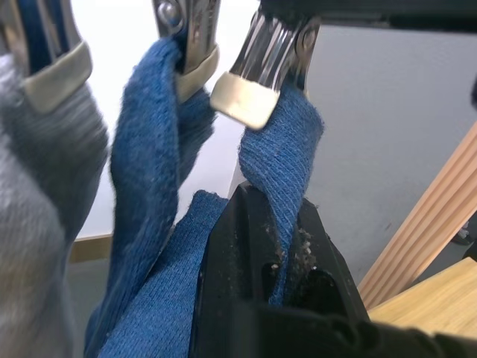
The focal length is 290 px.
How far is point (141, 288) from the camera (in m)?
0.089
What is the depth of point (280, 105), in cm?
7.7
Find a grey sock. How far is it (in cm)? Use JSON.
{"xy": [54, 153], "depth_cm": 9.9}
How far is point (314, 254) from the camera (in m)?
0.065
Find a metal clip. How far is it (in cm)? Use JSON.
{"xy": [277, 48], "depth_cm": 7.1}
